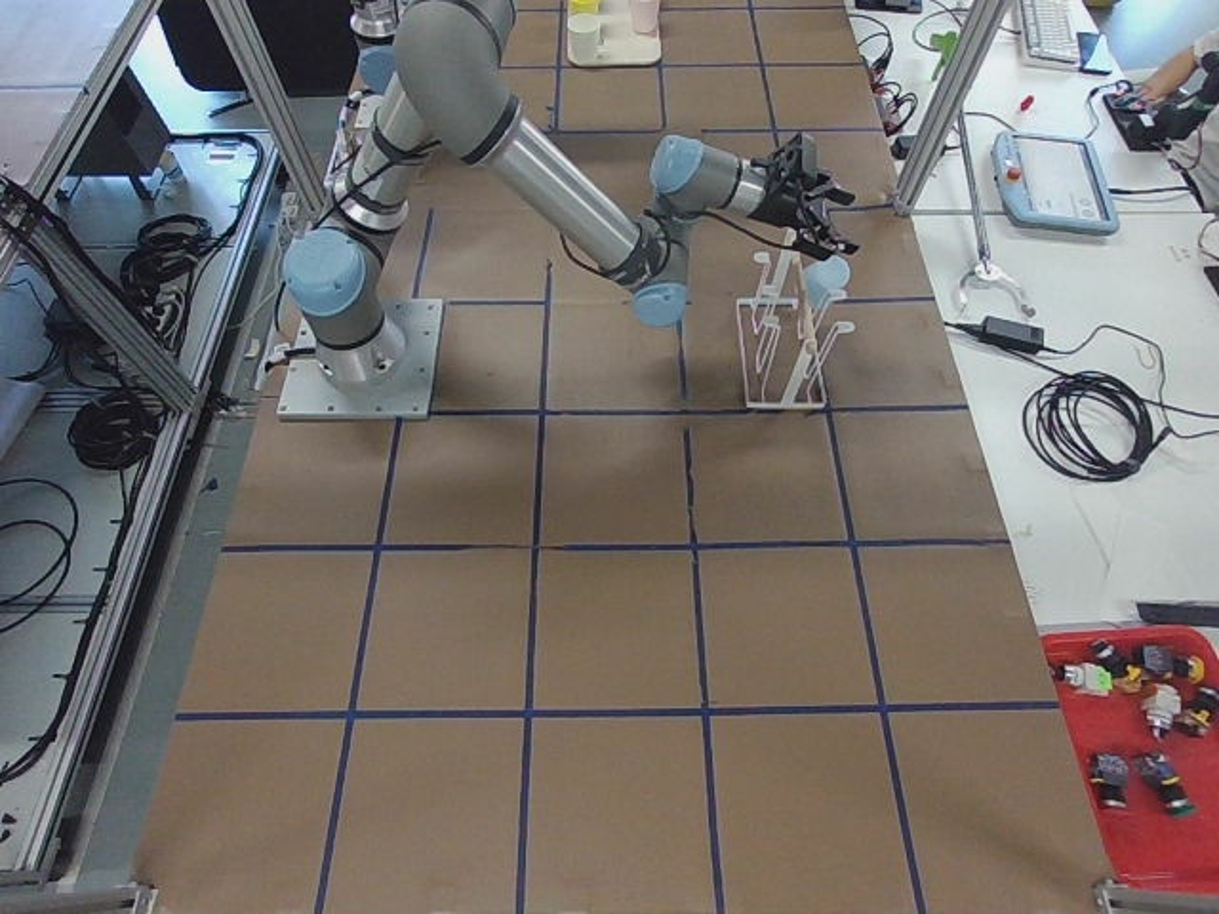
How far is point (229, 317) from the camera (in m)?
2.19
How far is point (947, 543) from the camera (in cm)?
105.6
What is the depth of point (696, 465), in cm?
113.2
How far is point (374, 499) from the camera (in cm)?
110.6
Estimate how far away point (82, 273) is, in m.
1.56
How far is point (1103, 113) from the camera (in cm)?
166.8
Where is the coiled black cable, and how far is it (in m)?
(1088, 427), 1.232 m
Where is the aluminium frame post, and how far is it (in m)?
(976, 39), 1.102 m
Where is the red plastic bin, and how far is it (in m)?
(1149, 844), 0.921 m
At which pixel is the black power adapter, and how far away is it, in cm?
(1006, 330), 132.8 cm
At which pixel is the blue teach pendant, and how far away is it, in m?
(1042, 181), 1.520 m
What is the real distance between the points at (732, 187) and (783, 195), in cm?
7.3
